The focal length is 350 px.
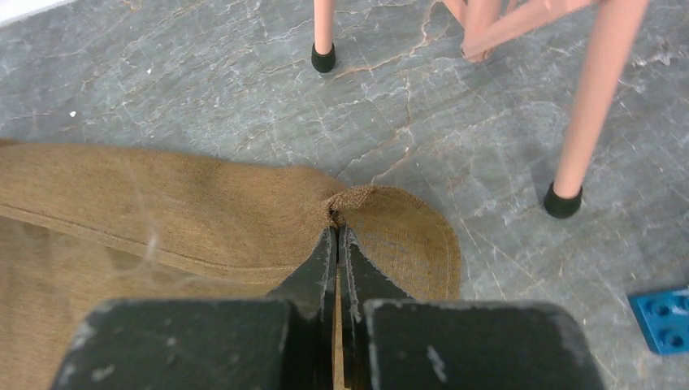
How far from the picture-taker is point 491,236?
23.5 cm

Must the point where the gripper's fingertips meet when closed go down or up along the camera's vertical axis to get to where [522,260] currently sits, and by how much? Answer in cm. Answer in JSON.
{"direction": "down", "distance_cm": 2.5}

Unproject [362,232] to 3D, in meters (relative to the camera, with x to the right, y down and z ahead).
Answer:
(0.014, 0.025, 0.239)

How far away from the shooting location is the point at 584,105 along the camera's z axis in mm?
146

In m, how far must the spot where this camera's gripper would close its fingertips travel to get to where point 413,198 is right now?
0.103

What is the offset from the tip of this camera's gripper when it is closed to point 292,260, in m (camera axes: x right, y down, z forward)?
(-0.036, 0.030, 0.108)

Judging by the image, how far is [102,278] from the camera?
0.977 feet

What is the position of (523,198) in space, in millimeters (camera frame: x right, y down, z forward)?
(122, 2, 236)

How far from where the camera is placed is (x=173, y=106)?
332 mm

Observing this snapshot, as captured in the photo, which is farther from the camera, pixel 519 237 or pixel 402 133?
pixel 402 133

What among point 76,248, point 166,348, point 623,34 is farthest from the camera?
point 76,248

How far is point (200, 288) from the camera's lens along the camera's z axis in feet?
0.898

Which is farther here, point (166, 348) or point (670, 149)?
point (670, 149)

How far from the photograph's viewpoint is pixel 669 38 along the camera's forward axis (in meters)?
0.236

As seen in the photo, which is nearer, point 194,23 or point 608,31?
point 608,31

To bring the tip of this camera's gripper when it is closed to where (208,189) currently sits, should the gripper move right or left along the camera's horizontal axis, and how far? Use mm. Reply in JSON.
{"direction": "left", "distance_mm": 109}

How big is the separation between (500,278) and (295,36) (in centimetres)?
26.0

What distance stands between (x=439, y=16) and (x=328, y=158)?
147mm

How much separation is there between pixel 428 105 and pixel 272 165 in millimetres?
133

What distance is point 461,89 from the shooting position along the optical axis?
10.39 inches

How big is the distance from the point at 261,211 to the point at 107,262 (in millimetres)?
147

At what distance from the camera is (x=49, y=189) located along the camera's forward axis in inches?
12.41

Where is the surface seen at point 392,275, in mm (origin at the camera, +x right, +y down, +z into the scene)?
(33, 53, 235)

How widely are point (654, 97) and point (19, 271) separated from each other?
1.720 feet

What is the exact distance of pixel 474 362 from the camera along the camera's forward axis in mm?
31

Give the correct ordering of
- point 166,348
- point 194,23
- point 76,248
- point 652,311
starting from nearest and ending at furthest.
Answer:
point 166,348, point 652,311, point 76,248, point 194,23

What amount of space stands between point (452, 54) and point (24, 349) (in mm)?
434
